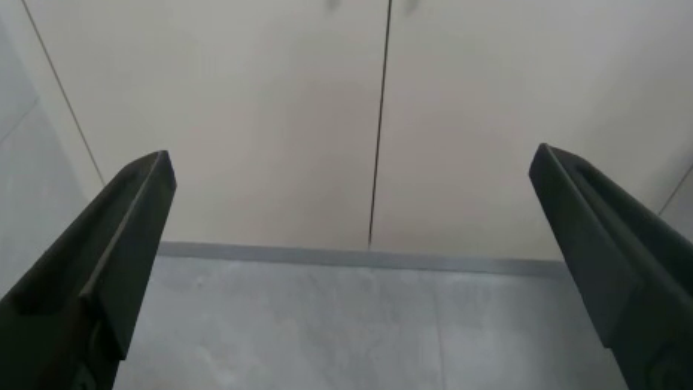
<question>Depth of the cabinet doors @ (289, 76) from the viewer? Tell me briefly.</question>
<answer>Roughly 23.3 inches from the viewpoint.</answer>
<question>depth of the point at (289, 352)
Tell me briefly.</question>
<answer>Roughly 32.8 inches.</answer>
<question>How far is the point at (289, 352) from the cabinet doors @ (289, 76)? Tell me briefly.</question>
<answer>18.9 inches</answer>
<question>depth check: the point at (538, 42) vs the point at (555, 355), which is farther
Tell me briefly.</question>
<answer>The point at (555, 355) is more distant.</answer>
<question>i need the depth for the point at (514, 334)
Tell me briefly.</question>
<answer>34.1 inches or so.</answer>
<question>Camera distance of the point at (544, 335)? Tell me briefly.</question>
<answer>I'd say 34.0 inches.</answer>
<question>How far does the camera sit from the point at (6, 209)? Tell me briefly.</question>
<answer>Close to 22.6 inches.</answer>
